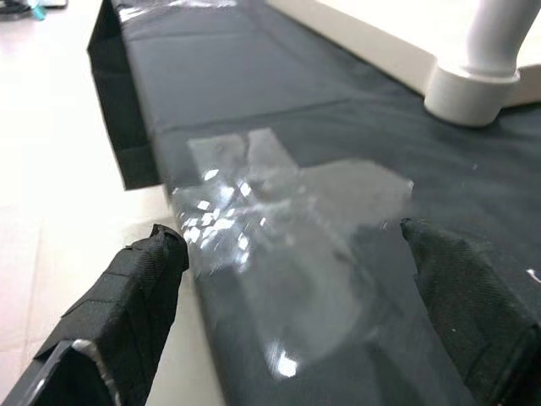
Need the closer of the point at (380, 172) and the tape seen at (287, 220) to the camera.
tape seen at (287, 220)
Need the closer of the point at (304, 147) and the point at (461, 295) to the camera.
point at (461, 295)
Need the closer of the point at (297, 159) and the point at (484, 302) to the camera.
point at (484, 302)
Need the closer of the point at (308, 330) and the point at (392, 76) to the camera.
point at (308, 330)
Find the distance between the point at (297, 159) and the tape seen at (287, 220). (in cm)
5
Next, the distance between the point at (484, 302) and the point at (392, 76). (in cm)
30
